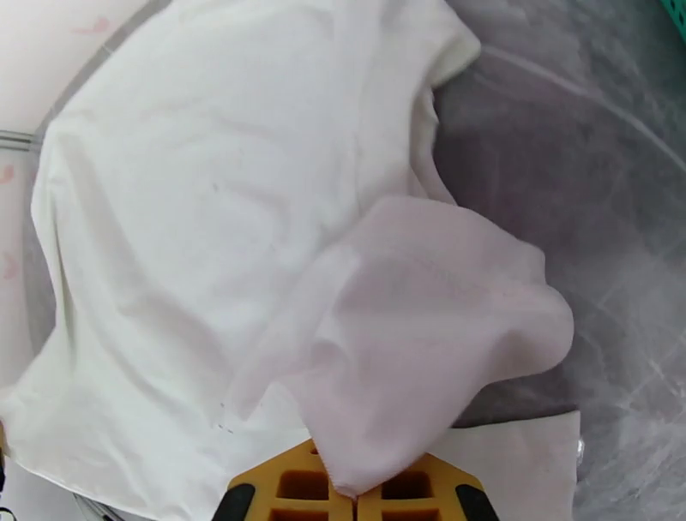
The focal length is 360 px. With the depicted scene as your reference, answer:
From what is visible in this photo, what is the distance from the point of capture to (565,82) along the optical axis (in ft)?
0.462

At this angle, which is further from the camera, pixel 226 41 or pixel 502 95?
pixel 226 41

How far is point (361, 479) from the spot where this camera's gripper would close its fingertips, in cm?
2.9

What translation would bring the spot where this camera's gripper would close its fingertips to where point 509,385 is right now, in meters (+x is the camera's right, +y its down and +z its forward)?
(0.074, 0.011, 0.068)

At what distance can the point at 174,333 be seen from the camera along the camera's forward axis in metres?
0.247

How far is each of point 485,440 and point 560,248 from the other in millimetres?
102

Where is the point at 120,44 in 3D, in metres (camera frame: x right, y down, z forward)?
(-0.287, -0.269, 0.302)

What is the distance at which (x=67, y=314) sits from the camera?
1.131ft

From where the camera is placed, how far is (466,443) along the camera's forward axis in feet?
0.524

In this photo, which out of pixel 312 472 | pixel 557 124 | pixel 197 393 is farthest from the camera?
pixel 197 393

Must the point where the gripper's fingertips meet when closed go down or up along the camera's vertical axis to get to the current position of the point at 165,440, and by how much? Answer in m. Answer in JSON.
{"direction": "down", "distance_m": 0.113}

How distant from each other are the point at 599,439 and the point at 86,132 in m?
0.553

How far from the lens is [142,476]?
0.962ft

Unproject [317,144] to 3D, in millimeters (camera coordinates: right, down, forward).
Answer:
(-20, -66, 195)

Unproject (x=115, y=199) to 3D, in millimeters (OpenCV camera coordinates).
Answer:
(-226, -60, 281)

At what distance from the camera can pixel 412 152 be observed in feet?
0.535

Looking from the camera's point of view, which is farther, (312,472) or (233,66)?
(233,66)

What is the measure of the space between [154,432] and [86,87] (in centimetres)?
44.1

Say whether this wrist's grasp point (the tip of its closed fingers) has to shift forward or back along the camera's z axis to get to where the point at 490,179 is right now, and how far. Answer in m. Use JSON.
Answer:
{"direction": "forward", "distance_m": 0.070}

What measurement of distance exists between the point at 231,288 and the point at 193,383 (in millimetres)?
88

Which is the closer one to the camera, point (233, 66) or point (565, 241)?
point (565, 241)

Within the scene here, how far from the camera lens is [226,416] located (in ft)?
0.750

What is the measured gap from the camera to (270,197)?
0.682ft

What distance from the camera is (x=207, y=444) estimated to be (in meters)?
0.240

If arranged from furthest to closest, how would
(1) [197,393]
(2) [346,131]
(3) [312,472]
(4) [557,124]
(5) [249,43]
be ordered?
1. (1) [197,393]
2. (5) [249,43]
3. (2) [346,131]
4. (4) [557,124]
5. (3) [312,472]

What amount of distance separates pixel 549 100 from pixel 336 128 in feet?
0.380

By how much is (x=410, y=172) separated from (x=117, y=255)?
0.274 meters
